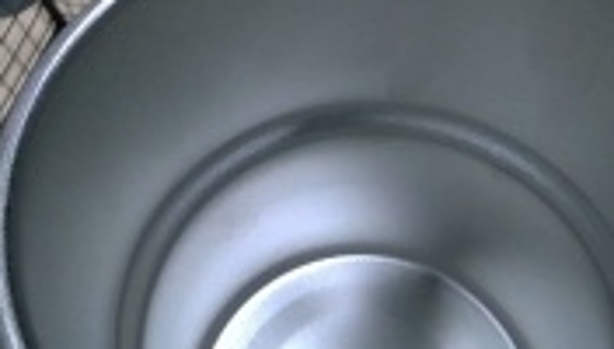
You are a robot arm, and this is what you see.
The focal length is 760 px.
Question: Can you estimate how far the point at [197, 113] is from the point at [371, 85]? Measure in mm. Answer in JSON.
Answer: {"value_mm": 23}

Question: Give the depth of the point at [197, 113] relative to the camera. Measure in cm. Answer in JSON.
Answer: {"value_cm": 9.2}

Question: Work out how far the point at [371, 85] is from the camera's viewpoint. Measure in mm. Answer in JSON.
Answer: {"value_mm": 98}

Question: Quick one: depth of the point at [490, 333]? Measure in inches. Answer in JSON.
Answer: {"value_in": 4.2}

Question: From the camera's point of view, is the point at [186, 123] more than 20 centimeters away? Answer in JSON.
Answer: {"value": false}

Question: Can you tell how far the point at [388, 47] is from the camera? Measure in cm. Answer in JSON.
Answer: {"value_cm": 9.4}

